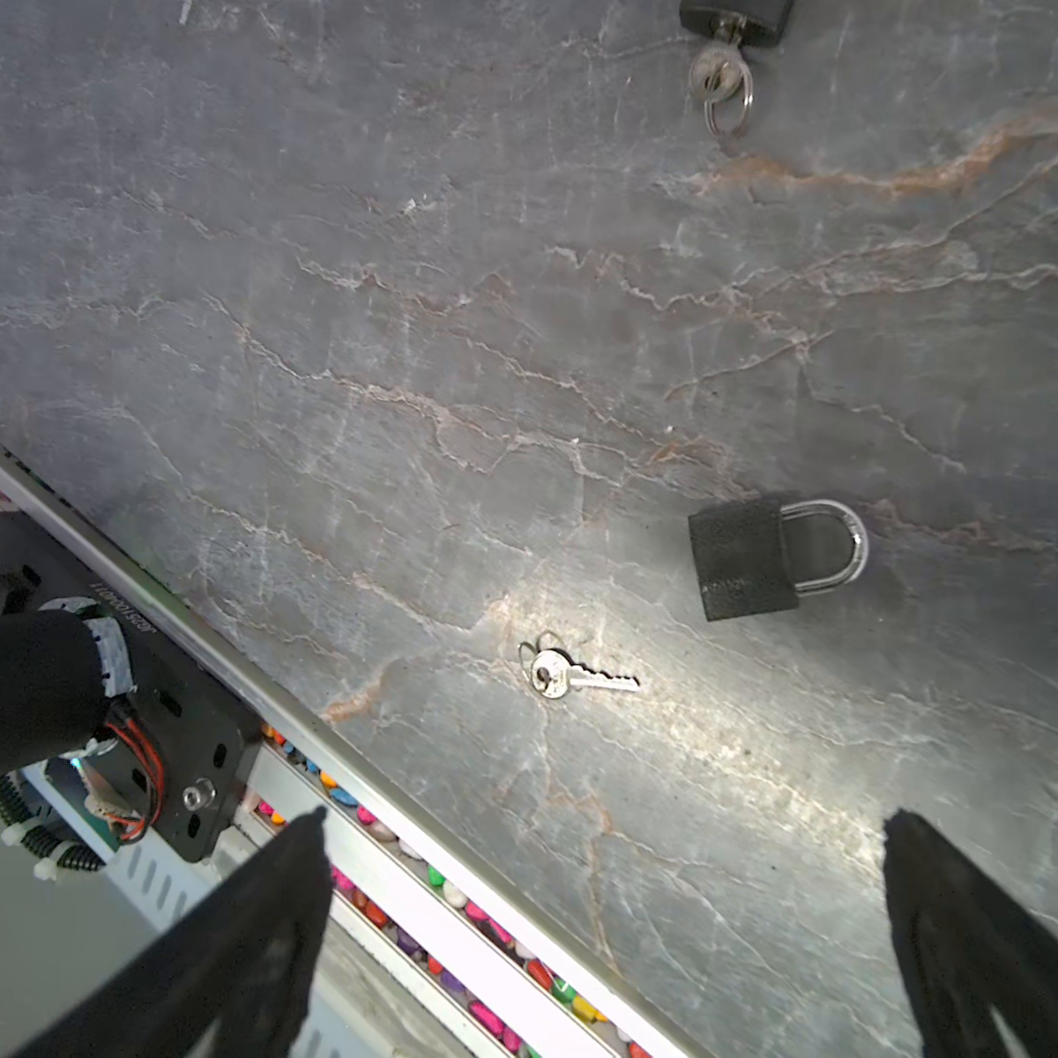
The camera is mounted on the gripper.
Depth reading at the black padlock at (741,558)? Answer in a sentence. The range from the camera to the black padlock at (741,558) is 180 millimetres.
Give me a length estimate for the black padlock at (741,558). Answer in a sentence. The overall length of the black padlock at (741,558) works out to 52 millimetres.
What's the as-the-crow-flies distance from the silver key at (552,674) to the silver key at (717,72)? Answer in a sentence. The real-world distance between the silver key at (552,674) and the silver key at (717,72) is approximately 196 millimetres.
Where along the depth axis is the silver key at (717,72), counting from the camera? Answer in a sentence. The camera sees the silver key at (717,72) at a depth of 192 millimetres.
